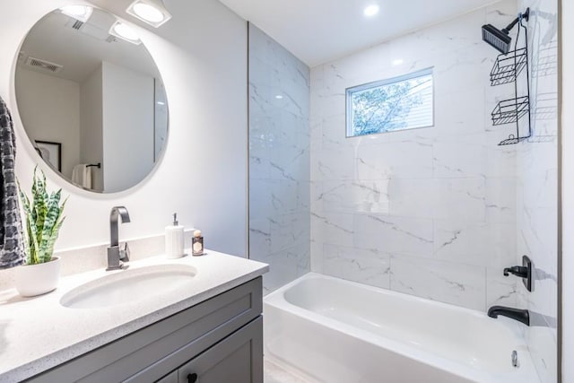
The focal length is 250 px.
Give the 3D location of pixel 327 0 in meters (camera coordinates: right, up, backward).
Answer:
(0.29, 1.35, -1.76)

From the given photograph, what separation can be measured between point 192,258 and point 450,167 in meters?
2.00

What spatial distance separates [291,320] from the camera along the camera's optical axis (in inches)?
72.2

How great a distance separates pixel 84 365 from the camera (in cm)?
61

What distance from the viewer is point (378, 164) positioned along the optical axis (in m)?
2.32

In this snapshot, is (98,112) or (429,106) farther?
(429,106)

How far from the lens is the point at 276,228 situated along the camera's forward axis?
2258 mm

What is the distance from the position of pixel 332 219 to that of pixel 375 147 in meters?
0.83

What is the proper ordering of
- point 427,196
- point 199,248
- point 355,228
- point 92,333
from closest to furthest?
point 92,333
point 199,248
point 427,196
point 355,228

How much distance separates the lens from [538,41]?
1.26 m

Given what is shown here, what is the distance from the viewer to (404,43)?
7.11ft

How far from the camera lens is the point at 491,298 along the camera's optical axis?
1841 mm

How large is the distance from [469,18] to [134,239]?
2.73m

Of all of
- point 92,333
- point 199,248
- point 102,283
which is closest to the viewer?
point 92,333

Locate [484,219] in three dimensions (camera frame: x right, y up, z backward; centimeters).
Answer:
(148, -21, -186)

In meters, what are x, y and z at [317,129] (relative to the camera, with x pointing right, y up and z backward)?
(0.33, 0.67, -2.70)

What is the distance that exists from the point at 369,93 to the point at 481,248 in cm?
166

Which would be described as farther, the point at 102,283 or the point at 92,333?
the point at 102,283

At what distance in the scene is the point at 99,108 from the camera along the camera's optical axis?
1.18m

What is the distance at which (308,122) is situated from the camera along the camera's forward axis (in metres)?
2.71

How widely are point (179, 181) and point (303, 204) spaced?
1418 millimetres

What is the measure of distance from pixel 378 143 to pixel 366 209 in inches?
24.6

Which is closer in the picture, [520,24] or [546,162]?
[546,162]
